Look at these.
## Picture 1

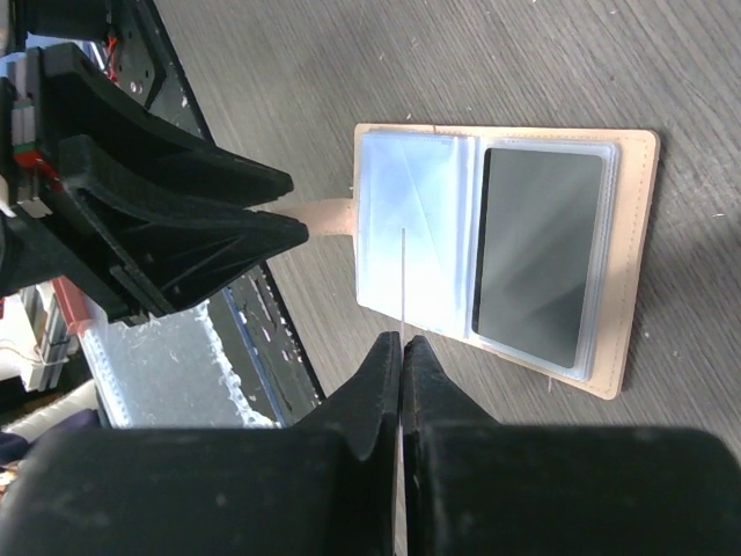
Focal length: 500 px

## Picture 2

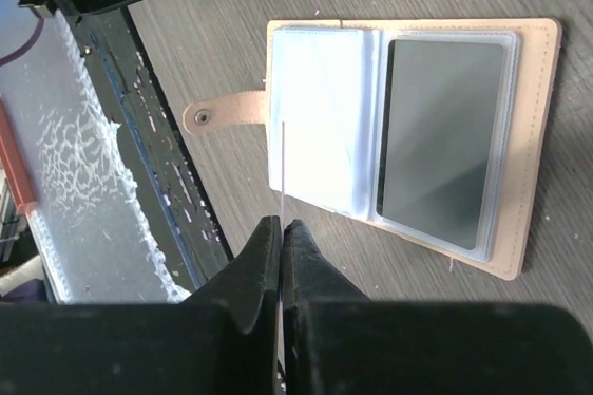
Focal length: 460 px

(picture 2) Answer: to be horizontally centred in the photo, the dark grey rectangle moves left.
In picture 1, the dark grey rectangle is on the right.
